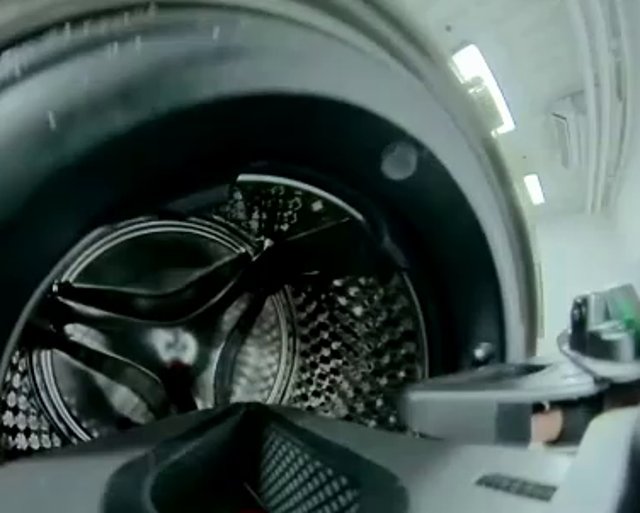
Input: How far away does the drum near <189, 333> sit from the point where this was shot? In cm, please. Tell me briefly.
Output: The camera is separated from the drum near <189, 333> by 42.9 cm.
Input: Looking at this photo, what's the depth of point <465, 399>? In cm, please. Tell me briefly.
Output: The distance from the camera to point <465, 399> is 11.2 cm.
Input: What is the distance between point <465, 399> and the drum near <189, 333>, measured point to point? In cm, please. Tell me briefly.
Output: The distance of point <465, 399> from the drum near <189, 333> is about 45.4 cm.
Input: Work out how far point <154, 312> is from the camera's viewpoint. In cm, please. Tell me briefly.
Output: The estimated depth of point <154, 312> from the camera is 38.2 cm.
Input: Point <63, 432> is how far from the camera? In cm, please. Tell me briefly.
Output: Point <63, 432> is at a depth of 22.5 cm.
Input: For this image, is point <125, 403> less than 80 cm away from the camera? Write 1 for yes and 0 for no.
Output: 1
